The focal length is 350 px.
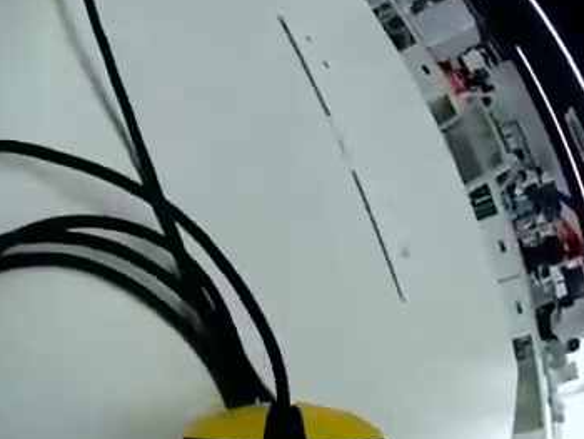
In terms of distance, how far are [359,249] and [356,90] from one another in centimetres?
23.1

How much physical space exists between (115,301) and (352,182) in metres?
0.22

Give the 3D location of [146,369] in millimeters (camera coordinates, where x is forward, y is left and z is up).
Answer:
(110, 53, -53)

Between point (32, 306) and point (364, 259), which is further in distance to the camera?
point (364, 259)

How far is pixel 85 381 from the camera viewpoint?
0.302 feet

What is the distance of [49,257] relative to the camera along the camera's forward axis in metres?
0.10

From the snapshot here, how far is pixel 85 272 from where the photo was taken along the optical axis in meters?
0.11

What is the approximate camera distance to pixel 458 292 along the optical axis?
1.402ft

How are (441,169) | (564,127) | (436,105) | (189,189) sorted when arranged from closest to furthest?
(189,189)
(441,169)
(436,105)
(564,127)

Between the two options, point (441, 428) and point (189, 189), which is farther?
point (441, 428)

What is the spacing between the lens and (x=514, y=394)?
2.050 ft

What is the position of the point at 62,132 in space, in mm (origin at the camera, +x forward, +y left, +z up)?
(117, 92, 37)

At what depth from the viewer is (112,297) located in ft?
0.37

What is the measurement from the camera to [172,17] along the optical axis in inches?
7.74

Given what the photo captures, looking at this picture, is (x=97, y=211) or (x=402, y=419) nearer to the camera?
(x=97, y=211)

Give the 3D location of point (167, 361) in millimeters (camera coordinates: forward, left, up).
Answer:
(118, 47, -53)

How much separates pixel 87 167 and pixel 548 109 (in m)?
6.55

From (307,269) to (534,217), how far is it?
5.61m

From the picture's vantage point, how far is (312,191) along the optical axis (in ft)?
0.78

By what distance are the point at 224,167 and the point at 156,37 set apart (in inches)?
3.68

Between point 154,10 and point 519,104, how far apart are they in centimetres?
671.1

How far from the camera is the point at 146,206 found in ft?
0.45

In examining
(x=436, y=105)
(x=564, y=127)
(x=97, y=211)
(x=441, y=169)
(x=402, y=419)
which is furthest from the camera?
(x=564, y=127)
